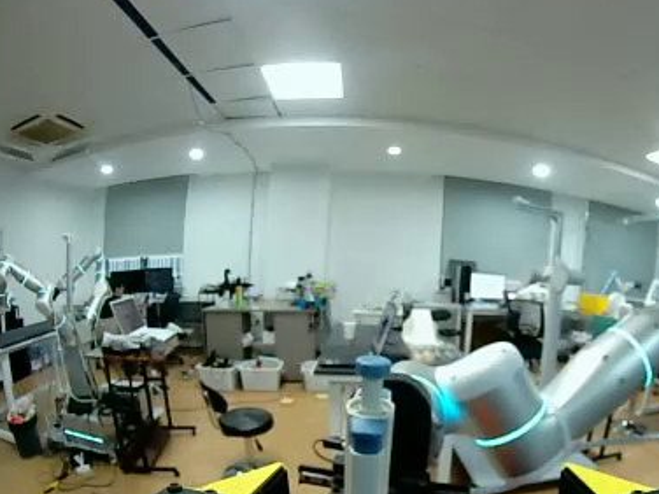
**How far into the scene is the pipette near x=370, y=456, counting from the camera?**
15.8 cm.

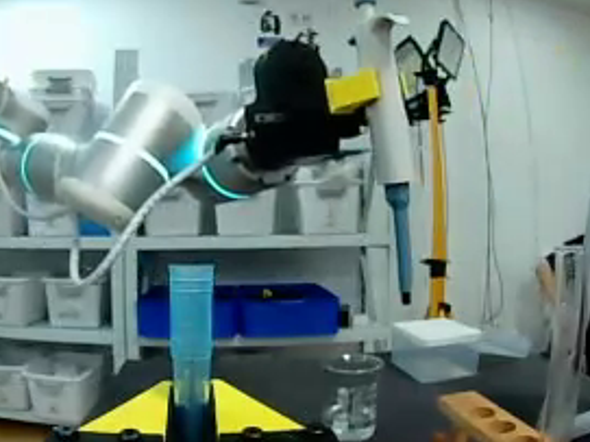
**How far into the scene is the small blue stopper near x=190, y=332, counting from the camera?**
10.7 cm.

